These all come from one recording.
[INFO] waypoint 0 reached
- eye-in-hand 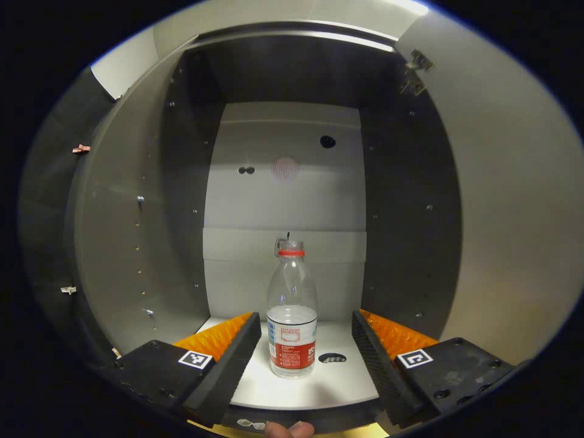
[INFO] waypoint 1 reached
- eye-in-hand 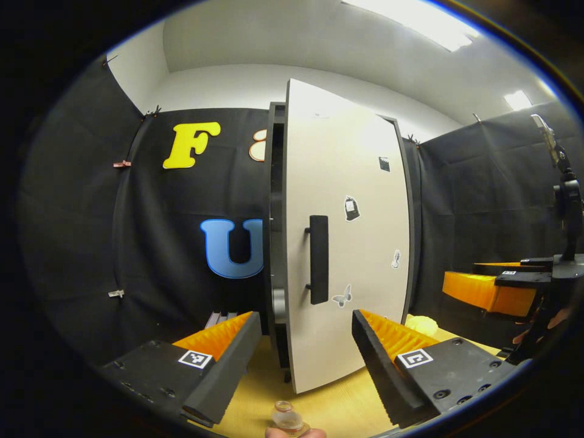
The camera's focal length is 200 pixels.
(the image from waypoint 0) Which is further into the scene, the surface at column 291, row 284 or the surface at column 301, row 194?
surface at column 301, row 194
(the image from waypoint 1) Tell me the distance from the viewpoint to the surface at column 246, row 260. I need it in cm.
83
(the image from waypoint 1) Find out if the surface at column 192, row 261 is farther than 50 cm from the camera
Yes
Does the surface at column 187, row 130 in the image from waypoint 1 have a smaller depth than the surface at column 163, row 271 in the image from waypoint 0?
No
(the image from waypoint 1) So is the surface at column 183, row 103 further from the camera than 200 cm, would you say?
No
